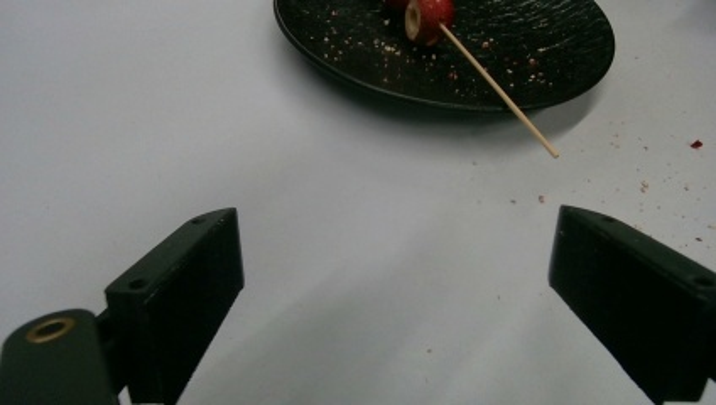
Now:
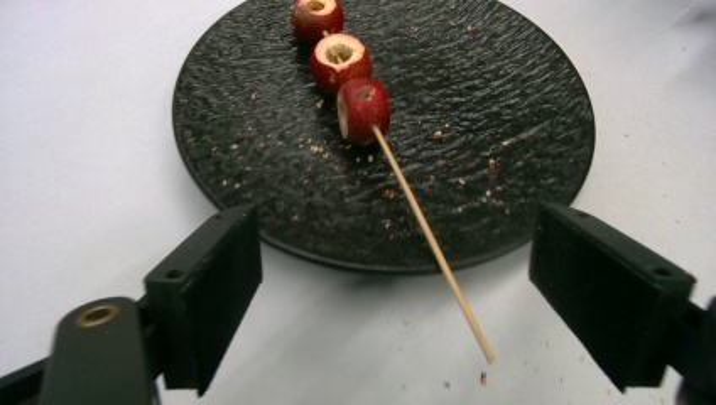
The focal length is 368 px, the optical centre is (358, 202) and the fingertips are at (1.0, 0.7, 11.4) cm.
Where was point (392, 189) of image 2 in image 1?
[455, 73]
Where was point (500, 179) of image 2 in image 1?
[541, 69]
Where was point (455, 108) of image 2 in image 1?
[496, 30]
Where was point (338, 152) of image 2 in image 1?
[407, 52]
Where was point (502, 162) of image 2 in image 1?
[540, 61]
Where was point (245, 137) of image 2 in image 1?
[333, 35]
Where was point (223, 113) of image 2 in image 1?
[312, 19]
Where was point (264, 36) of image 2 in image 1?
out of view
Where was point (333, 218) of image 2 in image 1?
[411, 85]
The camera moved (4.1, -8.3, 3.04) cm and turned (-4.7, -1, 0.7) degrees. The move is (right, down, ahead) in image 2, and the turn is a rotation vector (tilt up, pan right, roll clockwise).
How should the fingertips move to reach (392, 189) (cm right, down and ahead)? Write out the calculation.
In image 1: (455, 73)
Lens distortion: small
Without the rotation = (455, 73) rotated by (4.7, 1, -0.7) degrees = (463, 36)
Disparity in y = 36 − 189 = -153 px
Pixels from centre = 36 − 202 = -166 px
Depth = (focal length × move down − pixels from centre × move ahead) / disparity = (368 × (-8.3) − (-166) × 3.04) / (-153) = (-3054.4 − (-504.64)) / (-153) = -2549.76 / (-153) = 16.7 cm
Right of the camera = (x − centre x) × depth / focal length = (392 − 358) × 16.7 / 368 = 1.5 cm
Down from the camera = (y − centre y) × depth / focal length = (189 − 202) × 16.7 / 368 = -0.6 cm
From the fingertips = (right, down, depth) − fingertips = (1.5, -0.6, 16.7) − (1.0, 0.7, 11.4) = (0.5, -1.3, 5.3) cm
Would the fingertips close on that exact spot? no
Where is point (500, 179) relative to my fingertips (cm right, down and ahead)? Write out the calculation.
In image 1: (541, 69)
Lens distortion: small
Without the rotation = (541, 69) rotated by (4.7, 1, -0.7) degrees = (554, 30)
Disparity in y = 30 − 179 = -149 px
Pixels from centre = 30 − 202 = -172 px
Depth = (focal length × move down − pixels from centre × move ahead) / disparity = (368 × (-8.3) − (-172) × 3.04) / (-149) = (-3054.4 − (-522.88)) / (-149) = -2531.52 / (-149) = 17.0 cm
Right of the camera = (x − centre x) × depth / focal length = (500 − 358) × 17.0 / 368 = 6.6 cm
Down from the camera = (y − centre y) × depth / focal length = (179 − 202) × 17.0 / 368 = -1.1 cm
From the fingertips = (right, down, depth) − fingertips = (6.6, -1.1, 17.0) − (1.0, 0.7, 11.4) = (5.6, -1.8, 5.6) cm
Would the fingertips close on that exact spot? no
